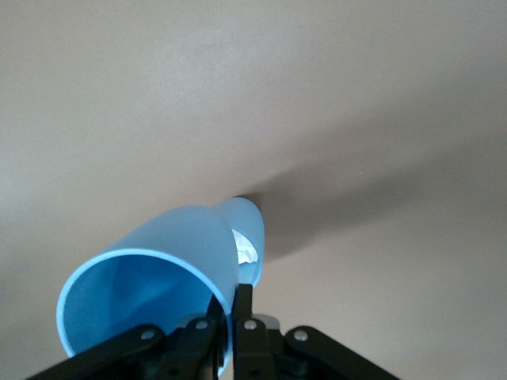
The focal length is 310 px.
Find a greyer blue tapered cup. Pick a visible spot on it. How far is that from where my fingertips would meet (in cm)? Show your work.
Where the fingertips would meet: pixel (235, 302), depth ~ 16.4 cm
Greyer blue tapered cup: pixel (159, 276), depth ~ 20.3 cm
Ahead = object depth - fingertip depth = 20.3 - 16.4 = 3.9 cm
Right of the fingertips ~ -5.3 cm
Down from the fingertips ~ -0.3 cm
Distance = sqrt(ahead**2 + right**2 + down**2) = sqrt(3.9**2 + (-5.3)**2 + (-0.3)**2) = 6.6 cm
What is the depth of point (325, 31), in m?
0.298
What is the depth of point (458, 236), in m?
0.342
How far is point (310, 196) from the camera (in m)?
0.352
